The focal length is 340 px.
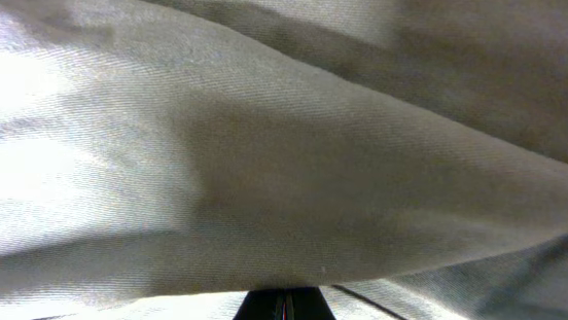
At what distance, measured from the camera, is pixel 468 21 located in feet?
0.275

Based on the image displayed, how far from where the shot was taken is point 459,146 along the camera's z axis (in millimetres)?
84

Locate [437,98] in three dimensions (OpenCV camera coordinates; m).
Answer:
(0.040, -0.016, 0.087)

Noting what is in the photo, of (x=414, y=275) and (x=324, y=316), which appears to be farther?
(x=414, y=275)

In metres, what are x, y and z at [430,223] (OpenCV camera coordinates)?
(0.040, 0.017, 0.090)

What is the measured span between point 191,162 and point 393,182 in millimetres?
54

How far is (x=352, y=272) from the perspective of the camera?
0.294ft

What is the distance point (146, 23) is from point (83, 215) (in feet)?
0.185

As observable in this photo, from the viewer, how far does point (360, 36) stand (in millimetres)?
86

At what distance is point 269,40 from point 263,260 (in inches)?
2.29

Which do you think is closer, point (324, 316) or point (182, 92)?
point (324, 316)

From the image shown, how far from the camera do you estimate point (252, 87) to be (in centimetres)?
8.5

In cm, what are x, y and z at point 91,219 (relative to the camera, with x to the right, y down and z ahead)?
(-5.5, 1.7, 9.5)

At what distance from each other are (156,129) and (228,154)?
0.020m

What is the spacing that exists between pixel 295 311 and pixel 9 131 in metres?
0.092

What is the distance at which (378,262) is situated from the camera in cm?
9.0

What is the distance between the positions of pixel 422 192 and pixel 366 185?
0.015 meters

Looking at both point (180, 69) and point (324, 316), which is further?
point (180, 69)

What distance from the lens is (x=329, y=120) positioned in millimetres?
85

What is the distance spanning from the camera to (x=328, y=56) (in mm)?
86

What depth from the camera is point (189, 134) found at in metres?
0.088
